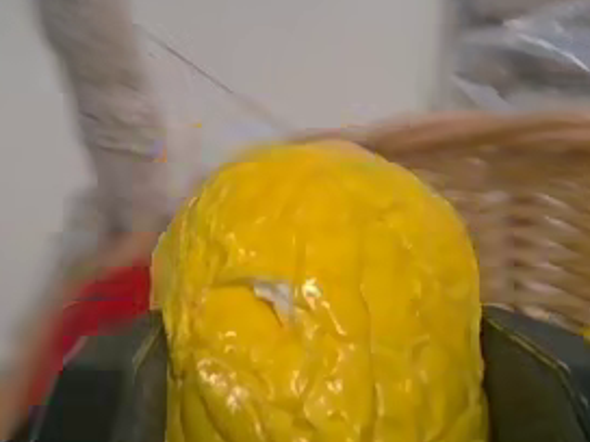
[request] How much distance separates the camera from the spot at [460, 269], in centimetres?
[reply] approx. 9.6cm
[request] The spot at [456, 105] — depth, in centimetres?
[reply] approx. 43.2cm
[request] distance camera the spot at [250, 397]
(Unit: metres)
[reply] approx. 0.080m
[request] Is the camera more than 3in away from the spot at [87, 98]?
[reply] yes
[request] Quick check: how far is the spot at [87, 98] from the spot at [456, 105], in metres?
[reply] approx. 0.285m
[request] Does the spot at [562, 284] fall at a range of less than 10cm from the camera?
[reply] no
